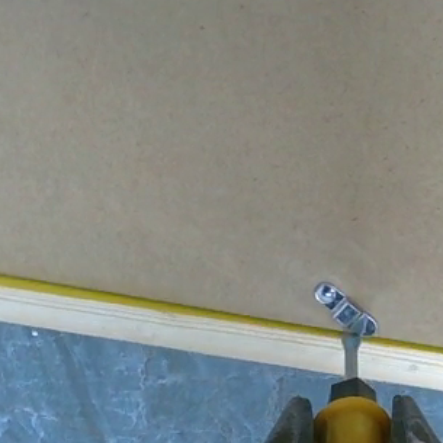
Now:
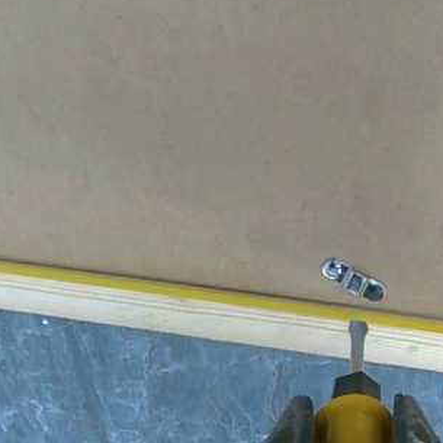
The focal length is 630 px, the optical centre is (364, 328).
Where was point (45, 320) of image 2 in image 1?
[35, 331]
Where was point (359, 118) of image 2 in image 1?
[361, 138]
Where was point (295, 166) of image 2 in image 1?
[292, 186]
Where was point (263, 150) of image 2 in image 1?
[257, 169]
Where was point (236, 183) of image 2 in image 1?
[228, 203]
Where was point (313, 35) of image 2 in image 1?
[309, 48]
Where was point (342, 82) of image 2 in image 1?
[342, 99]
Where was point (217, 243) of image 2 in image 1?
[210, 262]
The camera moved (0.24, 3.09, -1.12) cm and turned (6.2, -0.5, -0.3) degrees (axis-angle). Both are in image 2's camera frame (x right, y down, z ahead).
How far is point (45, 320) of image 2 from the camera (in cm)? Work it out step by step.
Match in image 1: (35, 331)
Lens distortion: small
Without the rotation = (35, 331) rotated by (-6.2, 0.5, 0.3) degrees = (40, 398)
Disparity in y = 398 - 320 = 78 px
Pixels from centre = 398 - 328 = 70 px
Depth = (focal length * move down - pixels from centre * move ahead) / disparity = (630 * 3.09 - 70 * (-1.12)) / 78 = (1946.7 - (-78.4)) / 78 = 2025.1 / 78 = 26.0 cm
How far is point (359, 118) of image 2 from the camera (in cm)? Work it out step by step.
Match in image 1: (361, 138)
Lens distortion: small
Without the rotation = (361, 138) rotated by (-6.2, 0.5, 0.3) degrees = (367, 210)
Disparity in y = 210 - 118 = 92 px
Pixels from centre = 210 - 328 = -118 px
Depth = (focal length * move down - pixels from centre * move ahead) / disparity = (630 * 3.09 - (-118) * (-1.12)) / 92 = (1946.7 - 132.16) / 92 = 1814.54 / 92 = 19.7 cm
